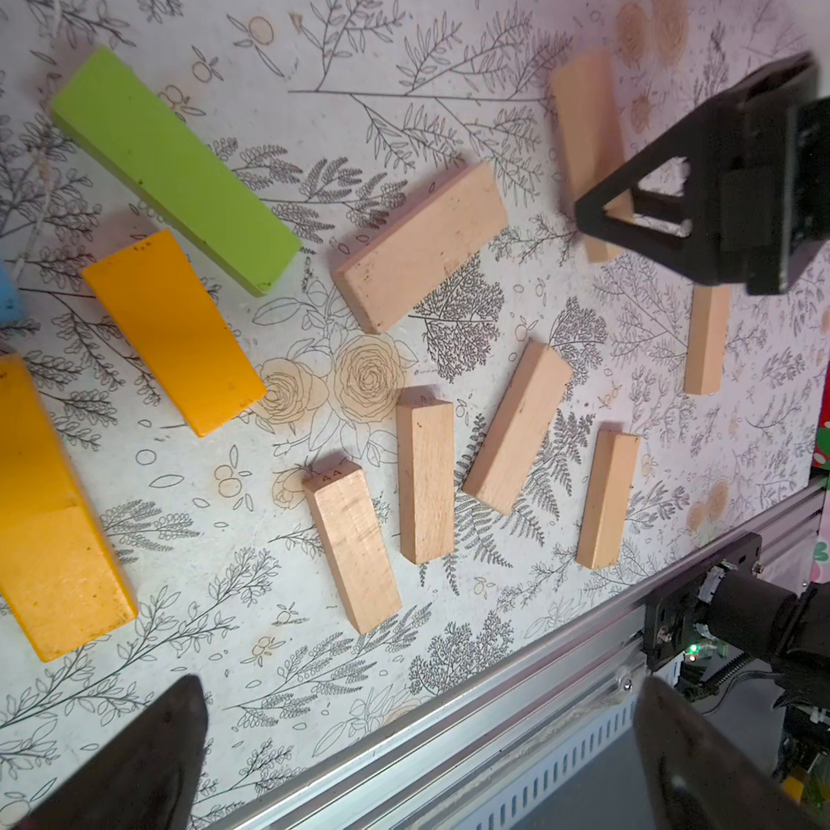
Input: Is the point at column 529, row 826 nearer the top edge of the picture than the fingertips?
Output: No.
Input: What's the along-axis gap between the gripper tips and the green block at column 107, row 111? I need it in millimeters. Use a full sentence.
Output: Moving straight along its axis, the tool tip reaches the level of the green block at column 107, row 111 after 103 millimeters.
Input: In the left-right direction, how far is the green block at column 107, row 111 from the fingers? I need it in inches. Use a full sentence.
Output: The TCP must translate sideways to align with the green block at column 107, row 111, by 3.7 inches left.
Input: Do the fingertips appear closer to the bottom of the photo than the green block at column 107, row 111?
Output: Yes.
